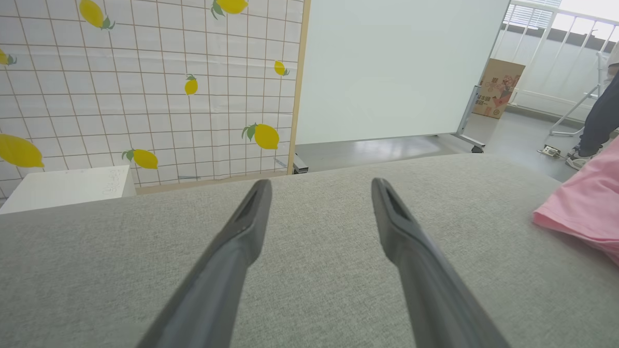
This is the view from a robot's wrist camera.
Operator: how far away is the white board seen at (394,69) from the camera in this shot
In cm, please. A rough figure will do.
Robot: 108cm
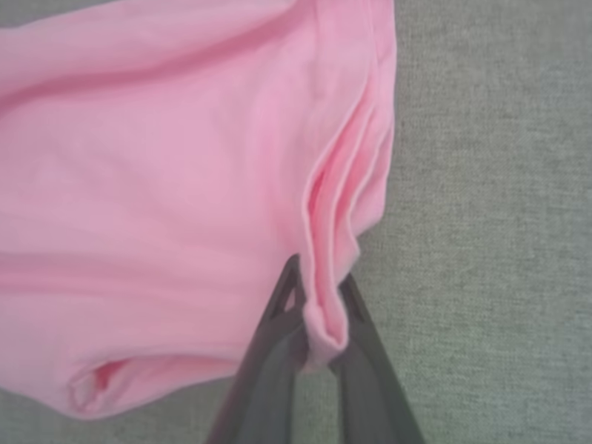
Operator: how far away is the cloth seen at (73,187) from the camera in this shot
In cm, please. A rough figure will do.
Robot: 14cm
